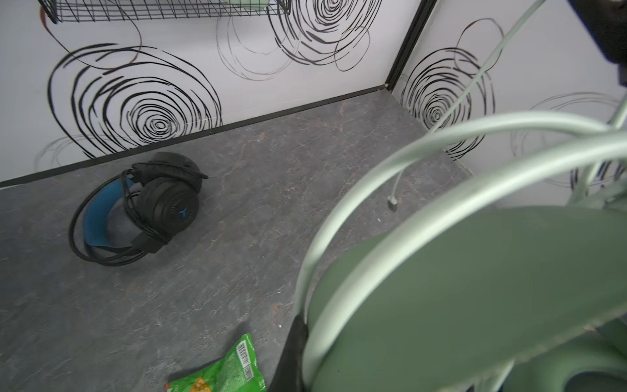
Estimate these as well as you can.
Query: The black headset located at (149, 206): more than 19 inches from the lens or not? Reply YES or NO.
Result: NO.
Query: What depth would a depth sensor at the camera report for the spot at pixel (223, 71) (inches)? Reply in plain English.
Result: The range from the camera to the spot at pixel (223, 71) is 20.5 inches.
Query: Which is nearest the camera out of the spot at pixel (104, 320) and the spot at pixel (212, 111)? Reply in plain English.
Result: Looking at the spot at pixel (104, 320) and the spot at pixel (212, 111), the camera sits closer to the spot at pixel (104, 320).
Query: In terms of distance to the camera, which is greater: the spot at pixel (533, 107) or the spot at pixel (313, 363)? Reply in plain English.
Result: Of the spot at pixel (533, 107) and the spot at pixel (313, 363), the more remote from the camera is the spot at pixel (533, 107).
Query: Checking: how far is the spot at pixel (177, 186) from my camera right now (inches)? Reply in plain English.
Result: The depth of the spot at pixel (177, 186) is 15.4 inches.
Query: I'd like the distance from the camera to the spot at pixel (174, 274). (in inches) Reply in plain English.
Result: The range from the camera to the spot at pixel (174, 274) is 15.9 inches.
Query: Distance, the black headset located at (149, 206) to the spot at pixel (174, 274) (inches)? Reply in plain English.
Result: Going straight from the black headset located at (149, 206) to the spot at pixel (174, 274) covers 4.9 inches.
